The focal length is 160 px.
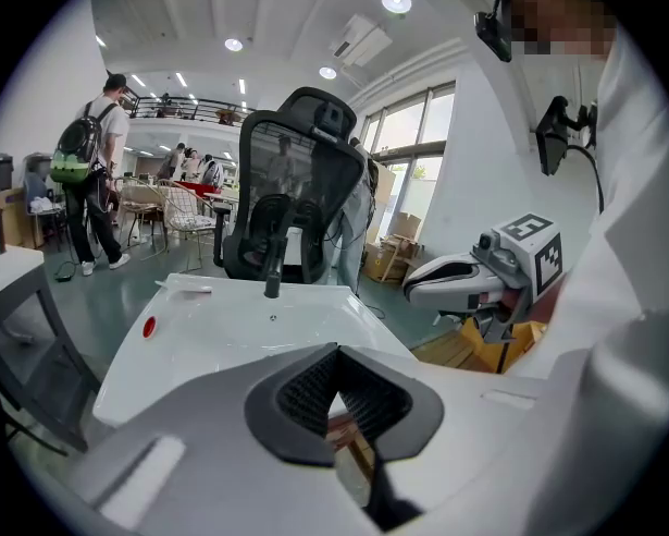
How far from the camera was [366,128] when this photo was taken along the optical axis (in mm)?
4610

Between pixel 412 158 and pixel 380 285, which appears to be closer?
pixel 380 285

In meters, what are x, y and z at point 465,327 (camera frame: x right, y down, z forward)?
(1.647, 0.756, 1.688)

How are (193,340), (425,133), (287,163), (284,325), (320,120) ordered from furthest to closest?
1. (425,133)
2. (287,163)
3. (320,120)
4. (284,325)
5. (193,340)

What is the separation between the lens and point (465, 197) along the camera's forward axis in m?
1.88

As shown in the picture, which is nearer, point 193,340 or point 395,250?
point 193,340

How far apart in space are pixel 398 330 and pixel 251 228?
1.44 meters

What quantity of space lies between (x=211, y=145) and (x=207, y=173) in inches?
132.09

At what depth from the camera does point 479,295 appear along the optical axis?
0.14 m

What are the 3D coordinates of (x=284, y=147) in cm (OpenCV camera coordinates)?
(-17.4, -41.7, 48.1)

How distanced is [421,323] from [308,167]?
5.917 ft

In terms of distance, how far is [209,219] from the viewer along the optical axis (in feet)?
3.51

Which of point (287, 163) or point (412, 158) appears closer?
point (287, 163)

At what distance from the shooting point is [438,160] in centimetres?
246.2

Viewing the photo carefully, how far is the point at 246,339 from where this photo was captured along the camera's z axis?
0.975 ft

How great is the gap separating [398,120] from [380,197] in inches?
108.06

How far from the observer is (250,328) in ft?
1.08

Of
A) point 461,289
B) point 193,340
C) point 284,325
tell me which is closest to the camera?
point 461,289

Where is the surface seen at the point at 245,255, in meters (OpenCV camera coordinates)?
(-0.363, -0.051, 0.621)

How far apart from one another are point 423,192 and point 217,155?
5877mm

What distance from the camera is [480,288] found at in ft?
0.44

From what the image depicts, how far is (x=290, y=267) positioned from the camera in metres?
0.68

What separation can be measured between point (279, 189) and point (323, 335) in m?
0.54
